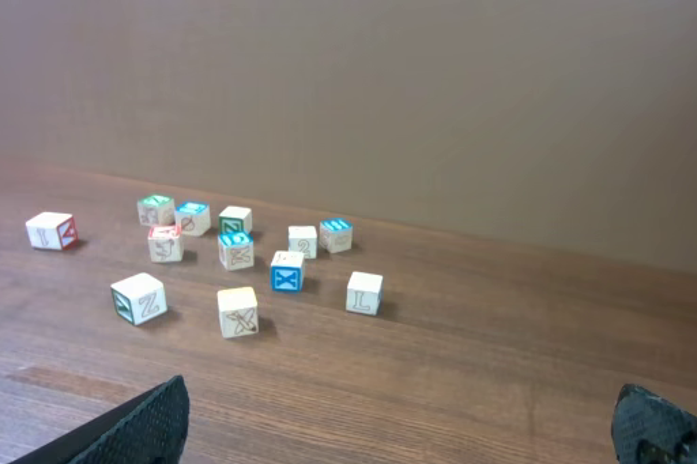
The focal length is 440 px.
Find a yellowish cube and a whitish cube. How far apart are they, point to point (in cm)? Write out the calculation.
Yellowish cube: at (238, 312), depth ≈ 37.0 cm
Whitish cube: at (366, 291), depth ≈ 41.9 cm
Offset in the image plane ≈ 10.4 cm
Depth offset = 41.9 − 37.0 = 4.9 cm
Total distance = √(offset in the image plane² + depth offset²) = √(10.4² + 4.9²) = 11.5 cm
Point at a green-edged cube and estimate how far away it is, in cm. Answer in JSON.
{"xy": [140, 300], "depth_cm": 37.0}
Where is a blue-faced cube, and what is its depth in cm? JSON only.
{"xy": [286, 274], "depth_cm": 44.4}
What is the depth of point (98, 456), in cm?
6.7
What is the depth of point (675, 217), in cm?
58.0
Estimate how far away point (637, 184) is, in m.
0.570
